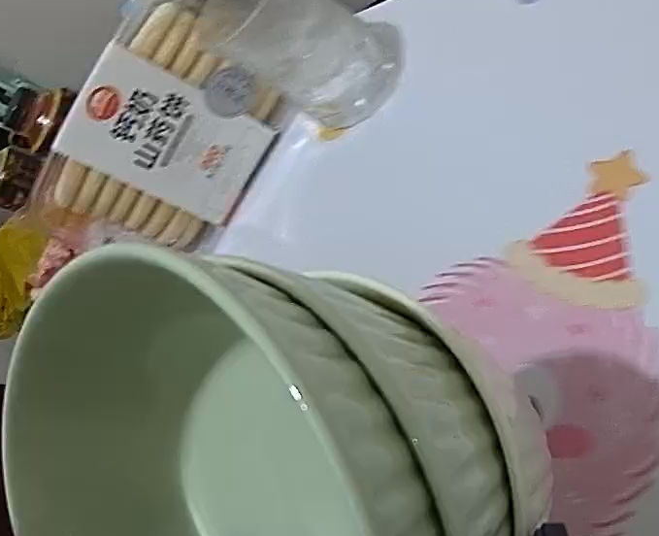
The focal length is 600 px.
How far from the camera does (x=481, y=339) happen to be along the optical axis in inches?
11.36

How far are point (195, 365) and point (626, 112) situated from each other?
24.3 centimetres

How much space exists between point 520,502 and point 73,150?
0.39 m

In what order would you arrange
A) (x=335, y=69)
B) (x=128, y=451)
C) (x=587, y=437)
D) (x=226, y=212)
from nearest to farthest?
1. (x=128, y=451)
2. (x=587, y=437)
3. (x=335, y=69)
4. (x=226, y=212)

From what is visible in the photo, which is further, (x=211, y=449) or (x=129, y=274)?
(x=211, y=449)

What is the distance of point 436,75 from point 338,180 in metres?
0.09

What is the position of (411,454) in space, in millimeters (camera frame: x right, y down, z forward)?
(12, 27, 84)

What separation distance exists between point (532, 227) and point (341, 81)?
0.528 ft

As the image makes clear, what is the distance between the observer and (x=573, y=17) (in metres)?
0.31

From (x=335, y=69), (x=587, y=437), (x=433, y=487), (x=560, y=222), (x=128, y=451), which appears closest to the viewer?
(x=433, y=487)

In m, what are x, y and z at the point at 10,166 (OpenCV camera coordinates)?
(-0.346, -0.123, 0.574)

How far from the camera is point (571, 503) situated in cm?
23.3

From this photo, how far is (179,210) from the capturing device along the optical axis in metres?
0.45

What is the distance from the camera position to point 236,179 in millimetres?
447

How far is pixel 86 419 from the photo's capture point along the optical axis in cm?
13.6

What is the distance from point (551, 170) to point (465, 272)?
7.0cm

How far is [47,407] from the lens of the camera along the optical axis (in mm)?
128

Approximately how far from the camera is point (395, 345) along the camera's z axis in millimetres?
104

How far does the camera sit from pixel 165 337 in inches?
5.49

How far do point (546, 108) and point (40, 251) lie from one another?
130.0 cm

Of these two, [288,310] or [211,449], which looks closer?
[288,310]

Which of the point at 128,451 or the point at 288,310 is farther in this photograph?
the point at 128,451

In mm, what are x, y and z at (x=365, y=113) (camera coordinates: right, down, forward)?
(20, -103, 389)
